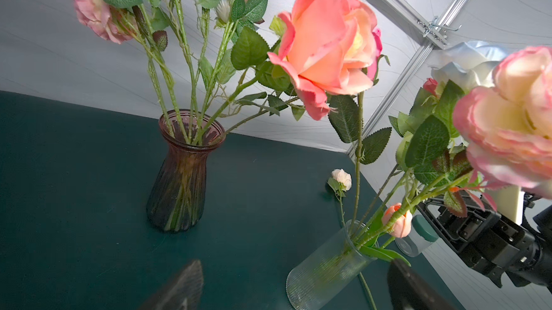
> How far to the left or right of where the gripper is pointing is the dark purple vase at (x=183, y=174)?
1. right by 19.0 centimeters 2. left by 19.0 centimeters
2
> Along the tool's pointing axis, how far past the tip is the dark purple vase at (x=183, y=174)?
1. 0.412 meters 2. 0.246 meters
2
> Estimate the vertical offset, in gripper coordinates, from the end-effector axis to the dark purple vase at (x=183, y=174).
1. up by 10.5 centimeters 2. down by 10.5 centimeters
2
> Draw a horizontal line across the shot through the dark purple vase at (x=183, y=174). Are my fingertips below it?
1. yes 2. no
1
